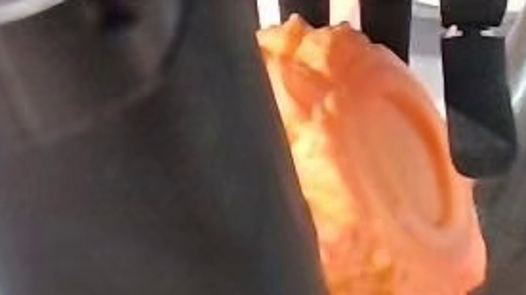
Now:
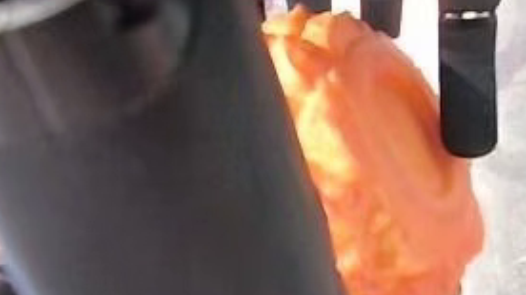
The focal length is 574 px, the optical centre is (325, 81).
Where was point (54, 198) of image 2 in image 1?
on the gripper
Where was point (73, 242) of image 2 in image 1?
on the gripper
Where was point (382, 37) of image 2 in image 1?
moved
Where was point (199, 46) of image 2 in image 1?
on the gripper
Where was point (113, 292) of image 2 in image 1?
on the gripper
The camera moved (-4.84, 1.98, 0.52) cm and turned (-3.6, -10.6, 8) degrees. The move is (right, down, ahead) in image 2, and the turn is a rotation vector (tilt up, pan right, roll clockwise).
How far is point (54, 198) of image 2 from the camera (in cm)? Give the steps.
Same point in image 1: it moves with the camera, so can't triangulate
Estimated depth ≈ 6.2 cm
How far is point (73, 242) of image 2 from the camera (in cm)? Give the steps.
Same point in image 1: it moves with the camera, so can't triangulate
Estimated depth ≈ 6.5 cm
